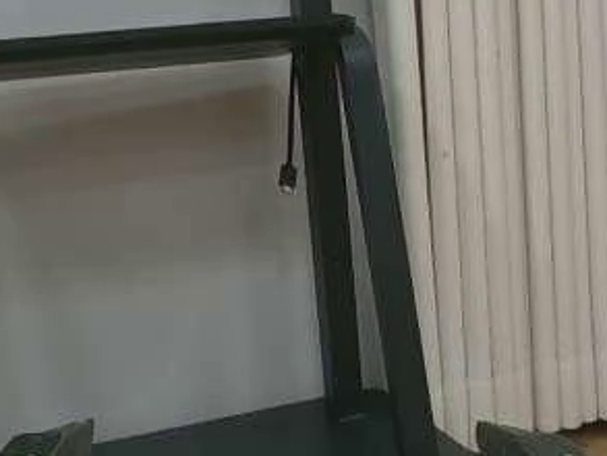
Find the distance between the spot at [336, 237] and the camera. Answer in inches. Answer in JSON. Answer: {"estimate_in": 40.6}
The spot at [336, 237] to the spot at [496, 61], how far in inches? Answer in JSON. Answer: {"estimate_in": 11.7}
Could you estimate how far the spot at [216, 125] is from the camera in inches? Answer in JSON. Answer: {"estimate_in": 42.8}
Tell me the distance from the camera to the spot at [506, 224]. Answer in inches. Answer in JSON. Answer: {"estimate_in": 42.1}
